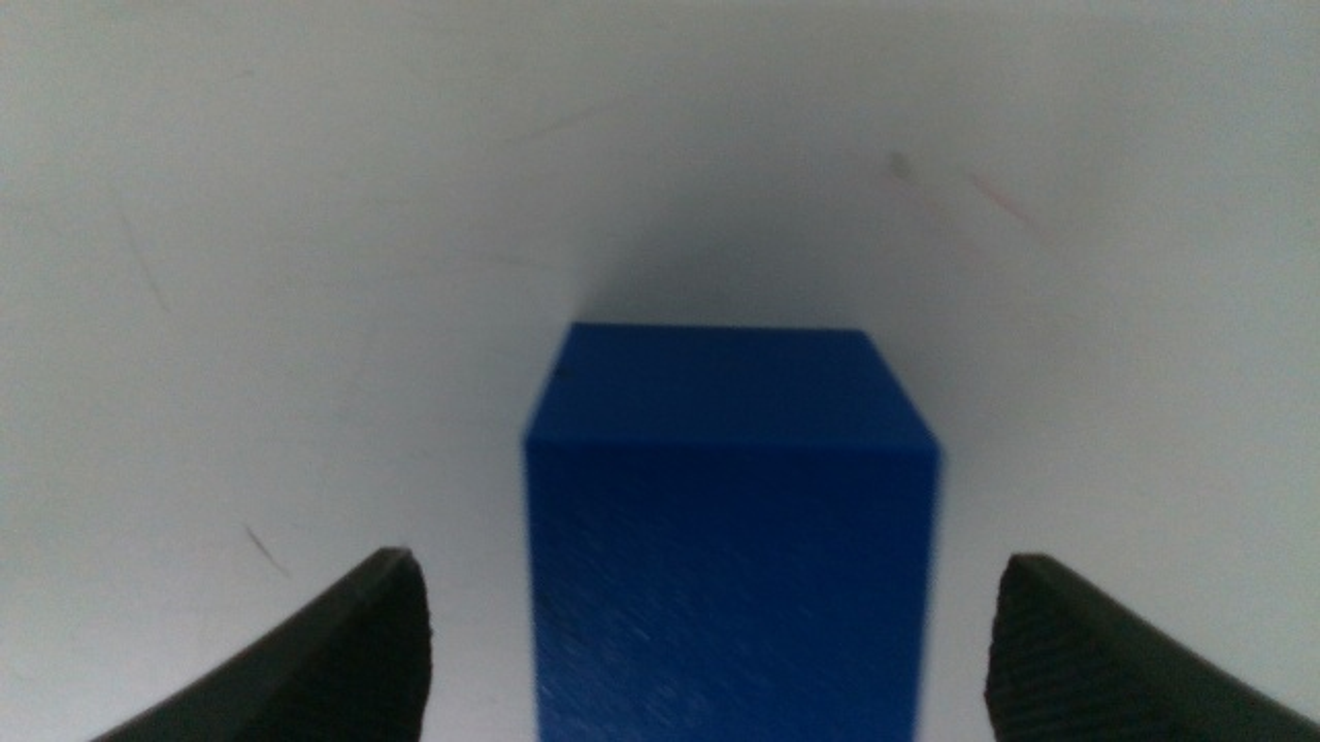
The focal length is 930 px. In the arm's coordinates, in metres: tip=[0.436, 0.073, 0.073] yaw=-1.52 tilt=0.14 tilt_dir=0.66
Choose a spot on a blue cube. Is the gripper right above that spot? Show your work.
Blue cube: at (731, 452)
Going straight down, the gripper lands at: (714, 583)
Gap right in the image ≈ 0.002 m
Gap up in the image ≈ 0.020 m
Image right, in the arm's axes = (cos(yaw), sin(yaw)) = (cos(-1.52), sin(-1.52)) = (0.051, -0.999)
Image up, in the arm's axes = (-sin(yaw), cos(yaw)) = (0.999, 0.051)
Move = gap right × image right + gap up × image up = 0.002 × (0.051, -0.999) + 0.020 × (0.999, 0.051) = (0.020, -0.001) m
New position = tip + move = (0.436, 0.073) + (0.020, -0.001) = (0.456, 0.072) m
Distance to move = √(0.020² + (-0.001)²) = 0.02002 m
Lined up (within 0.02 m)? 0.02002 ≥ 0.02, so no
